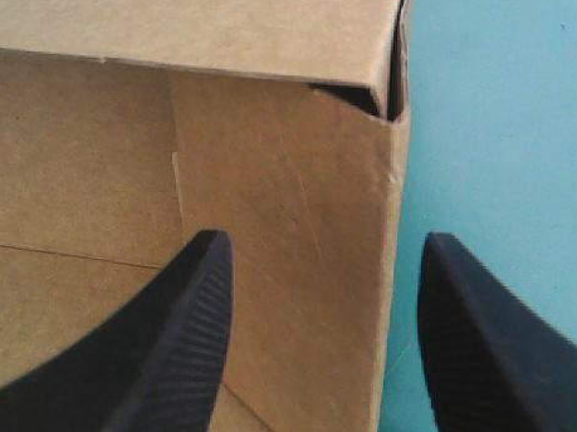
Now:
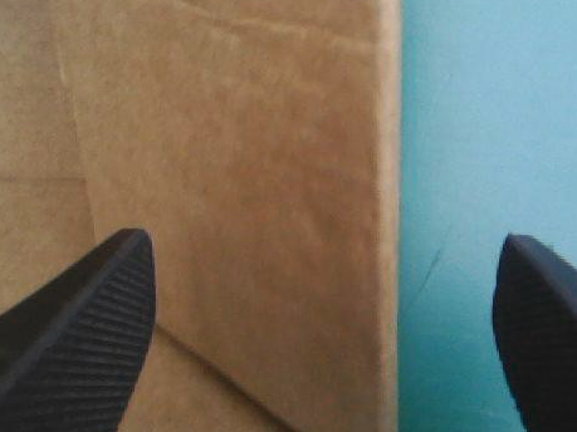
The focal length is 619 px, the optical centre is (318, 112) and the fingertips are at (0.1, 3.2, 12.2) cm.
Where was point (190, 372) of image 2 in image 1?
[252, 427]
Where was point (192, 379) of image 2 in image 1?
out of view
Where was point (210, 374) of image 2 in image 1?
[264, 430]
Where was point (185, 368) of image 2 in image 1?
[248, 424]
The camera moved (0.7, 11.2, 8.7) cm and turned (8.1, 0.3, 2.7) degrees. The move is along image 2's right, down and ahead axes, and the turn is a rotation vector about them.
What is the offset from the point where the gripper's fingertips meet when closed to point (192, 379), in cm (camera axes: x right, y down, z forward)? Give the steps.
Same point in image 1: out of view, so can't triangulate
Depth: about 19.2 cm
Right of the camera = (x - centre x) * depth / focal length = (192 - 318) * 19.2 / 619 = -3.9 cm
Down from the camera = (y - centre y) * depth / focal length = (379 - 112) * 19.2 / 619 = 8.3 cm
Offset = (right, down, depth) - fingertips = (-3.9, 8.3, 19.2) - (0.1, 3.2, 12.2) = (-4.0, 5.1, 7.0) cm
Would closing now pinch that exact spot? no
